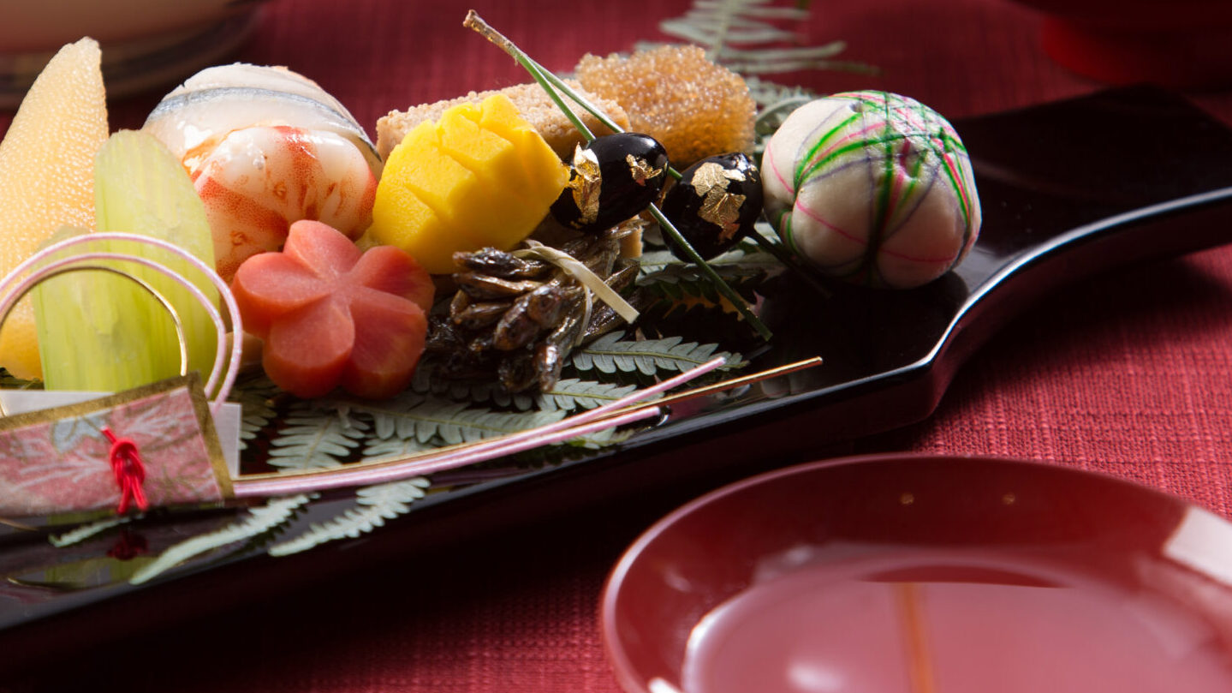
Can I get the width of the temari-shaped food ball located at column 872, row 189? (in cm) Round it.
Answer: about 3cm
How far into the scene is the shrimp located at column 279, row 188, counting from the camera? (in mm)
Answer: about 348mm
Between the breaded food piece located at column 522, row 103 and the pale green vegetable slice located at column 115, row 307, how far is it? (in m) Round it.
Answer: about 0.08m
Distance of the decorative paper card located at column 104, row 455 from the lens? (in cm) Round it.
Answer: about 32cm
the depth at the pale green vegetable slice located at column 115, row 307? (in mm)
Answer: about 329mm
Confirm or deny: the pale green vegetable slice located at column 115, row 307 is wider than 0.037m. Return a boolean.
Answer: false
